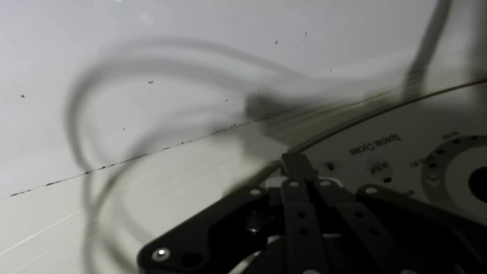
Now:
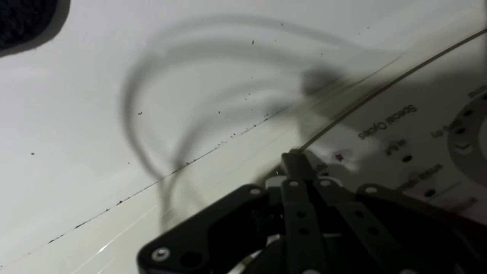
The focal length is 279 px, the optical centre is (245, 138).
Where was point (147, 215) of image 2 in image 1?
[131, 186]
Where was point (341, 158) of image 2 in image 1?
[331, 168]
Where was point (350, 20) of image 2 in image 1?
[362, 46]
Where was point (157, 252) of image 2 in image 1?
on the gripper
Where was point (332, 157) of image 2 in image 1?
[323, 165]
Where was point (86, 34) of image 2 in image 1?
out of view
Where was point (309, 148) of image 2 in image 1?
[303, 153]
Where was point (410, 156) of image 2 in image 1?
[390, 179]
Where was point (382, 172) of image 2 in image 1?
hidden
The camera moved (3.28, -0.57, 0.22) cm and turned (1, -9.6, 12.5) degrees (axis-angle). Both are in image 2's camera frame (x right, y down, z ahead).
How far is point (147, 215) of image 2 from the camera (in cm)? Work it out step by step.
Same point in image 1: (131, 186)
Lens distortion: small
Without the rotation = (131, 186) rotated by (-1, 9.6, -12.5) degrees = (195, 206)
Parallax in x = 195 - 147 = 48 px
Pixels from centre = 195 - 245 = -50 px
Depth = (focal length * move right - pixels from centre * move ahead) / parallax = (279 * 3.28 - (-50) * 0.22) / 48 = (915.12 - (-11)) / 48 = 926.12 / 48 = 19.3 cm
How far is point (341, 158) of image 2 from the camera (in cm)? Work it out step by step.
Same point in image 1: (331, 168)
Lens distortion: small
Without the rotation = (331, 168) rotated by (-1, 9.6, -12.5) degrees = (391, 149)
Parallax in x = 391 - 341 = 50 px
Pixels from centre = 391 - 245 = 146 px
Depth = (focal length * move right - pixels from centre * move ahead) / parallax = (279 * 3.28 - 146 * 0.22) / 50 = (915.12 - 32.12) / 50 = 883 / 50 = 17.7 cm
